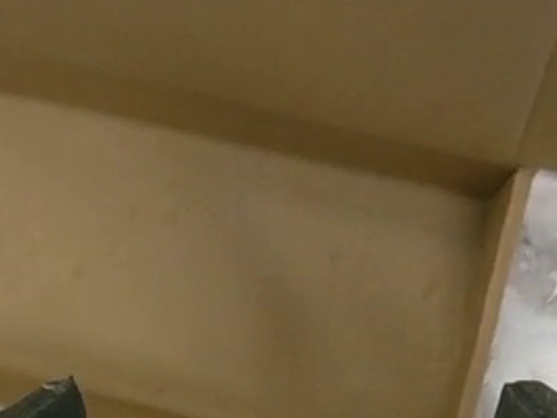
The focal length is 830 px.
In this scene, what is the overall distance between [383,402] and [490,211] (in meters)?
0.066

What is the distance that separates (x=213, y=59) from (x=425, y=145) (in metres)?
0.055

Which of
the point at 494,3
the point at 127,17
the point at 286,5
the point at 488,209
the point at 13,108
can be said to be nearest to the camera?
the point at 494,3

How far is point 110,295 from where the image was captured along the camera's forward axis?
26.9cm

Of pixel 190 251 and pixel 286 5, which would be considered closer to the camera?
pixel 286 5

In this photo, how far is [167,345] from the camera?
26.3 centimetres

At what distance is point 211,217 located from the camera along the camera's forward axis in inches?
10.52

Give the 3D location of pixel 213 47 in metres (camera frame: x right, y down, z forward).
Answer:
(-0.015, -0.036, 0.194)

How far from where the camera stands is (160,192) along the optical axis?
0.272m

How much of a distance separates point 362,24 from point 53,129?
145 mm

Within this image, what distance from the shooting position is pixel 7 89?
0.912ft

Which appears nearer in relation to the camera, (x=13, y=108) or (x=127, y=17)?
(x=127, y=17)

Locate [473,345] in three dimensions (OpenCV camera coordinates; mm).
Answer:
(49, 34, 204)

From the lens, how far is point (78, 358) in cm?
26.7

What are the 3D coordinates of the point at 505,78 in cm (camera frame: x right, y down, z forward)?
(4.6, -2.6, 16.8)

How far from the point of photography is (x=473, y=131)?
0.187 metres

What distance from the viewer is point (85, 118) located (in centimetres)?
28.1

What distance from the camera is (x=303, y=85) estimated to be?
19.5cm

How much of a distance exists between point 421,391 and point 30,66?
147 millimetres

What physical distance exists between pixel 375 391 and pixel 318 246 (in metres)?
0.048

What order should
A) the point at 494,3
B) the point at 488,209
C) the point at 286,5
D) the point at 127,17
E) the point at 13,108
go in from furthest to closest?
the point at 13,108, the point at 488,209, the point at 127,17, the point at 286,5, the point at 494,3
